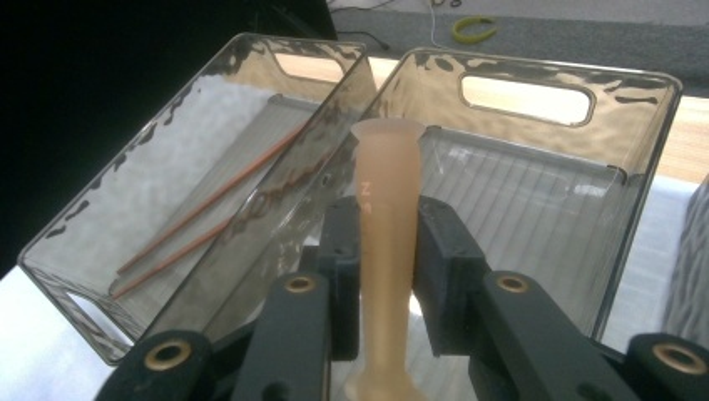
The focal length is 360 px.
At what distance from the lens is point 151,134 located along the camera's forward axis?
308 millimetres

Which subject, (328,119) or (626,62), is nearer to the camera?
(328,119)

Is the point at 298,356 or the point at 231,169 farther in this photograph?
the point at 231,169

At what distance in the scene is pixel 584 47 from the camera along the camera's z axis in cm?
121.8

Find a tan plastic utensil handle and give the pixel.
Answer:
(382, 251)

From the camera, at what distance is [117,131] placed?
2.633 ft

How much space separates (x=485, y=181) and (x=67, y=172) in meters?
0.83

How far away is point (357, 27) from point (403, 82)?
1.60 meters

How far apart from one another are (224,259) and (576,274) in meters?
0.21

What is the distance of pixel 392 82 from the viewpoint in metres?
0.25

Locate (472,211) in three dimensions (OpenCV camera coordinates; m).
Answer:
(0.084, 0.006, 0.255)

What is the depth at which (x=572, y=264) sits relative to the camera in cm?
21.6

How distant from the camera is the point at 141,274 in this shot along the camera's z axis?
31.3 centimetres

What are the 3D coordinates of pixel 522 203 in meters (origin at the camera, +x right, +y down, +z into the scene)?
(0.116, 0.001, 0.247)

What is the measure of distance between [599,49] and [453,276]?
147.4 centimetres

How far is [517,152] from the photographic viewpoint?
0.882ft

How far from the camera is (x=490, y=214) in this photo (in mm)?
250

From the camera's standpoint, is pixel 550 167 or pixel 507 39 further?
pixel 507 39
